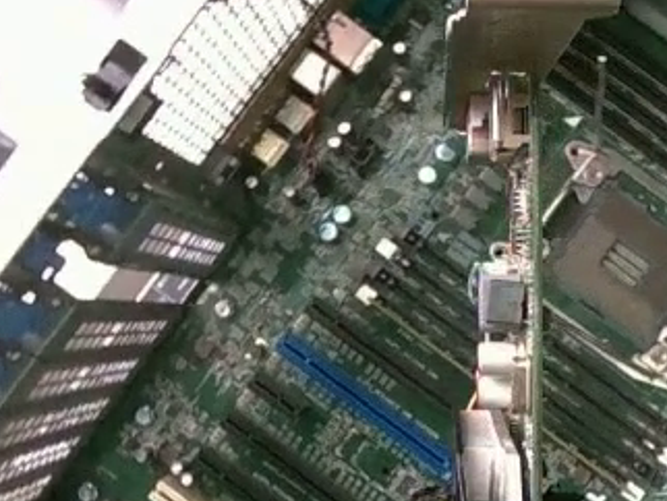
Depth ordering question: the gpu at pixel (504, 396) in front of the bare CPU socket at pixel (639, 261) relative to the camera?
Yes
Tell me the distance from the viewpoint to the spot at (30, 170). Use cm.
Around 22.5 cm
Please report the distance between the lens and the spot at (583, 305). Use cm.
Around 34.3 cm
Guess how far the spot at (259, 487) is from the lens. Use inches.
Around 13.9 in
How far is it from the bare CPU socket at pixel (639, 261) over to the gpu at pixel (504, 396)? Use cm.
Around 21.5 cm
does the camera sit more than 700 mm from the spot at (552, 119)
No
